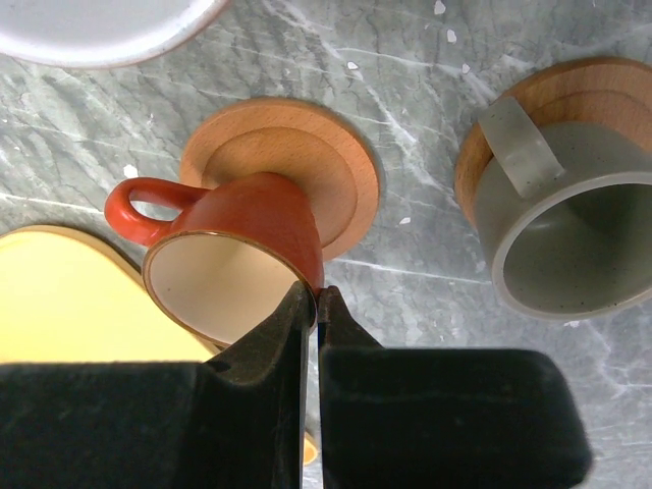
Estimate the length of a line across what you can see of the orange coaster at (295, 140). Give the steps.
Actual size: about 8.3 cm
Edges: (206, 120), (376, 211)
Size in pixels = sqrt((376 - 206)^2 + (211 - 120)^2) = 193 px
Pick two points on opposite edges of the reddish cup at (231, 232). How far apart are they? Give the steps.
Actual size: about 6.9 cm
Edges: (145, 281), (302, 192)
Size in pixels = sqrt((302 - 145)^2 + (281 - 192)^2) = 180 px
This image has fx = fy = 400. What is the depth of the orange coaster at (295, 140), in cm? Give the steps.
Depth = focal length * actual size / size in pixels = 400 * 8.3 / 193 = 17.2 cm
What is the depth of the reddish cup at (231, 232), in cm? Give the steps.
Depth = focal length * actual size / size in pixels = 400 * 6.9 / 180 = 15.3 cm
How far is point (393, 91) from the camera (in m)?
0.156
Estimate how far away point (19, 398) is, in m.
0.032
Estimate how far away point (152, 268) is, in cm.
14.0
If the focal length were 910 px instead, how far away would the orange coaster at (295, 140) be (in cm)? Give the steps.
Depth = focal length * actual size / size in pixels = 910 * 8.3 / 193 = 39.1 cm
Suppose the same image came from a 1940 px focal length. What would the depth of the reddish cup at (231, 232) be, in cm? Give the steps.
Depth = focal length * actual size / size in pixels = 1940 * 6.9 / 180 = 74.4 cm
